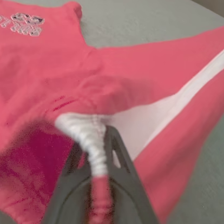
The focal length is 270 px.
How far away from the viewer does pixel (203, 105) sit?
Approximately 7.2 inches.
What's the 3D distance pixel (202, 51) to pixel (6, 12)?
Best guess: 9.3 inches.
Between pixel (6, 12) and pixel (202, 51), which is at greater depth?
Pixel (6, 12), by depth.
